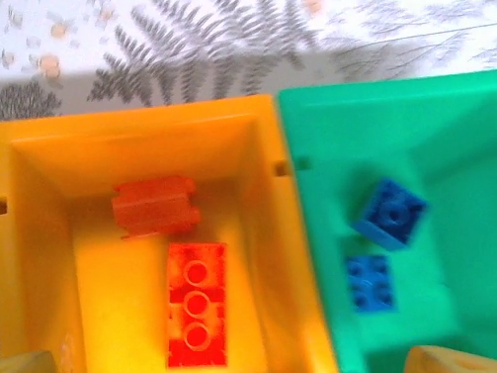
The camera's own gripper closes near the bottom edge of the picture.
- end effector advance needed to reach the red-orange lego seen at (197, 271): 0.10 m
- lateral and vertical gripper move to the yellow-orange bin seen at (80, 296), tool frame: 0.08 m to the left; 0.06 m down
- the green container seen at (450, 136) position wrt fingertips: 0.13 m to the right; 0.02 m up; 0.15 m forward
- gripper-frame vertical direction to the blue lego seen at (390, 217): down
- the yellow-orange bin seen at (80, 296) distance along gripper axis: 0.10 m
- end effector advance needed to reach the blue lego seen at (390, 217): 0.13 m
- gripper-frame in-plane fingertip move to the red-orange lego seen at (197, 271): 0.02 m to the left; 0.04 m down
